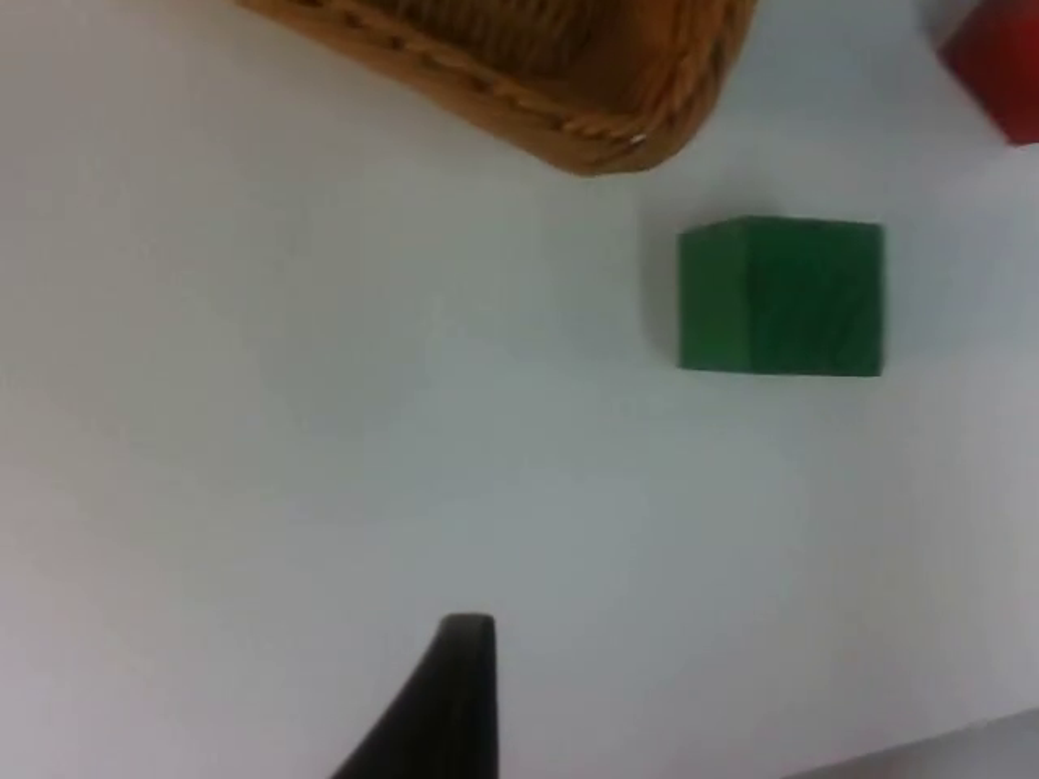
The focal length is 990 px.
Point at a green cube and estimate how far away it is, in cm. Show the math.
Location: (783, 296)
Endpoints: (678, 293), (884, 298)
Span in pixels = √((884 − 678)² + (298 − 293)²) = 206 px
Actual span ≈ 6.7 cm
Distance = focal length × actual span ÷ span in pixels = 990 × 6.7 ÷ 206 = 32.2 cm
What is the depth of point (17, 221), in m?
0.29
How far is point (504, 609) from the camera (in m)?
0.34
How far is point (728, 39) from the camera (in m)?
0.28
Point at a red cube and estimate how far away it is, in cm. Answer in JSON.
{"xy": [999, 55], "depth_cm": 35.0}
